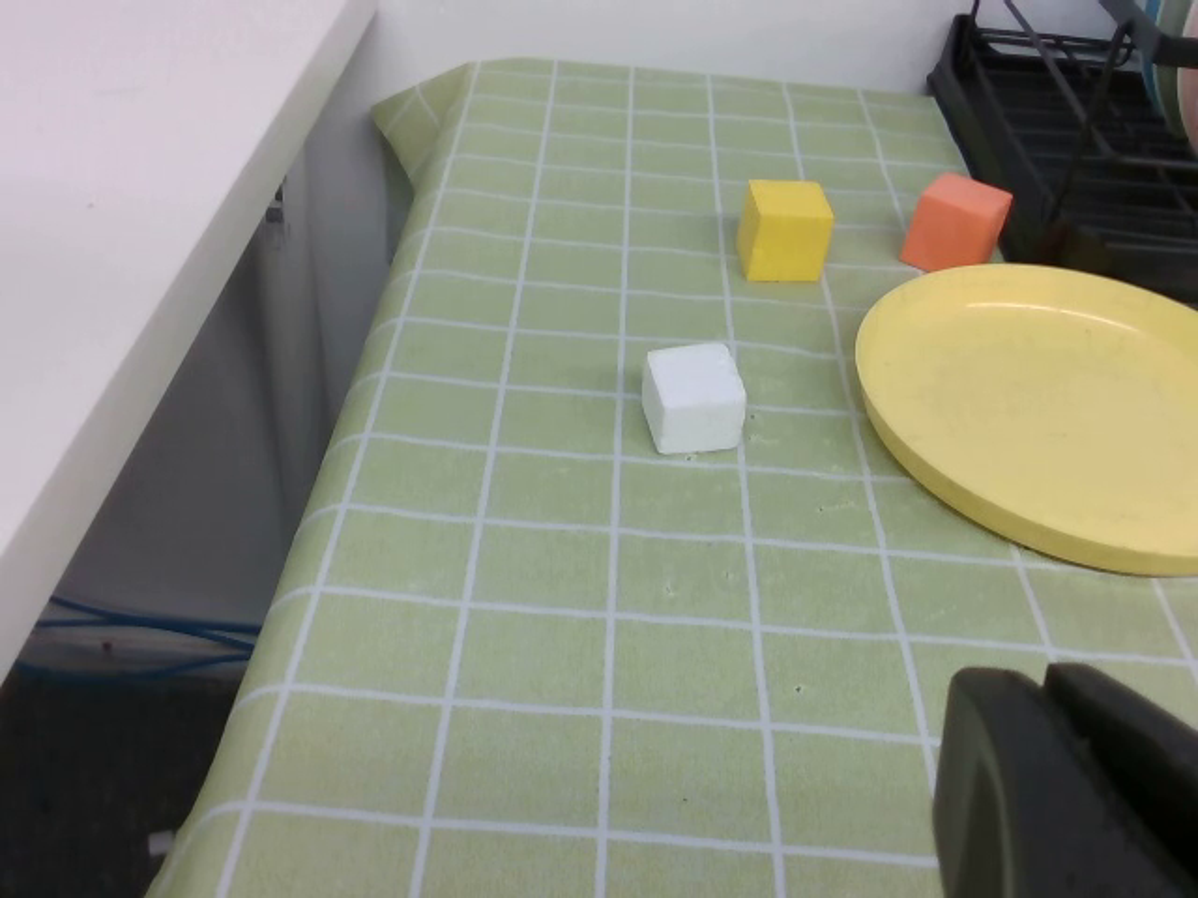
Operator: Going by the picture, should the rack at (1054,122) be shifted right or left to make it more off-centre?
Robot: Right
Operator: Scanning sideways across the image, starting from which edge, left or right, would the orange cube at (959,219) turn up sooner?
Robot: Right
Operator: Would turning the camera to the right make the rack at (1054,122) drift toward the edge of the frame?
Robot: No
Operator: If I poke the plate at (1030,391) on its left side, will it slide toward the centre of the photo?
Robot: No
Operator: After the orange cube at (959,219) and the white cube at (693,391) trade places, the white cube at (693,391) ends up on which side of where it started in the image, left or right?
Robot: Right
